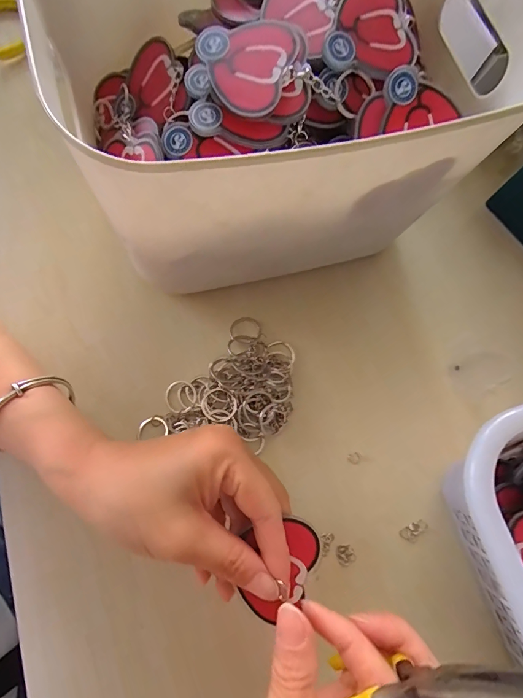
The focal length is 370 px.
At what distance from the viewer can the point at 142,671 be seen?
207 mm

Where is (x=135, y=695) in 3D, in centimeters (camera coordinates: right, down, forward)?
(-7.7, 21.0, 20.1)

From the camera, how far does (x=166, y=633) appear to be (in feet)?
0.713

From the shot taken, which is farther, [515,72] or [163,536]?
[515,72]

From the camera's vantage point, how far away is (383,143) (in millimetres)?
167

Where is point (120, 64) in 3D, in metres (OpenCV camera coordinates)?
(-0.098, -0.190, 0.248)

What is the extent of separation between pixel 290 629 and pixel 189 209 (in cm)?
19.3

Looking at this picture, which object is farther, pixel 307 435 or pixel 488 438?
pixel 307 435

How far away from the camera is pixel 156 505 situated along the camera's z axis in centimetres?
15.8

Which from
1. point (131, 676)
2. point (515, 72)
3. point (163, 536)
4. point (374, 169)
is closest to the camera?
point (163, 536)

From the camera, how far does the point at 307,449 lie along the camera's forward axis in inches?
10.74

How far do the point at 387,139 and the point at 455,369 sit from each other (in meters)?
0.203

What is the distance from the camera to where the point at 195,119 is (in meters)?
0.201

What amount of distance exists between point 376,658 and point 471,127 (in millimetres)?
235

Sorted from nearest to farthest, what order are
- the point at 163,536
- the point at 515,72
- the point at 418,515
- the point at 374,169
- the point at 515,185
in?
the point at 163,536 → the point at 374,169 → the point at 515,72 → the point at 418,515 → the point at 515,185

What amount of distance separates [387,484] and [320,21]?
290mm

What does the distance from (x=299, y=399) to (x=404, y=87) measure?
19.9cm

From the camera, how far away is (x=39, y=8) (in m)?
0.181

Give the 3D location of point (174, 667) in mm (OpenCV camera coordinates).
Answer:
(-55, 197, 209)

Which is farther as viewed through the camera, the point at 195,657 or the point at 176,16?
the point at 176,16

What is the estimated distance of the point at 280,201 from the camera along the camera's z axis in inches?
7.39

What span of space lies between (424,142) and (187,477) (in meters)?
0.185

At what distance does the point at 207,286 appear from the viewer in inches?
10.97
